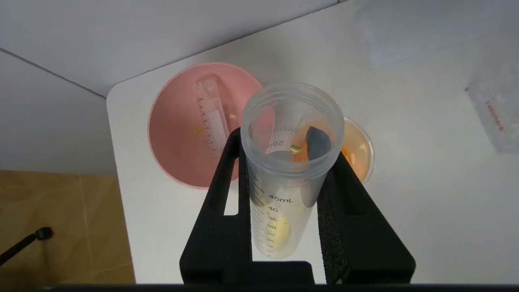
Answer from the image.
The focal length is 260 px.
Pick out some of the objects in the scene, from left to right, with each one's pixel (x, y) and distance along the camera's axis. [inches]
1. pink bowl: [177, 144]; 13.6 in
2. clear graduated tube: [215, 129]; 13.1 in
3. clear plastic bag: [493, 91]; 12.6 in

